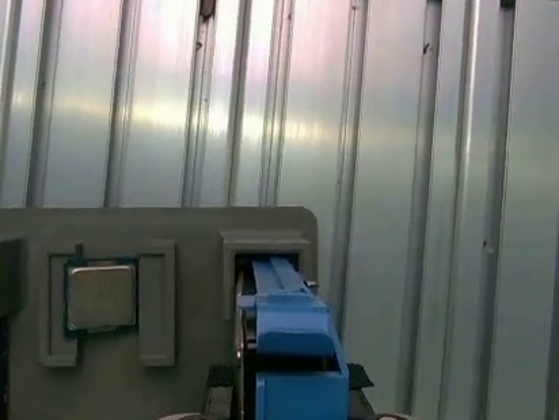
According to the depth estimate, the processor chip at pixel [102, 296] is 256 millimetres from the camera.
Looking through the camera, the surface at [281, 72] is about 281 millimetres away.
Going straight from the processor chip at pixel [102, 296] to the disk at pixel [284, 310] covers 152 millimetres.
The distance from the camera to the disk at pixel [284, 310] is 133 millimetres.
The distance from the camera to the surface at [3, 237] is 249 millimetres.
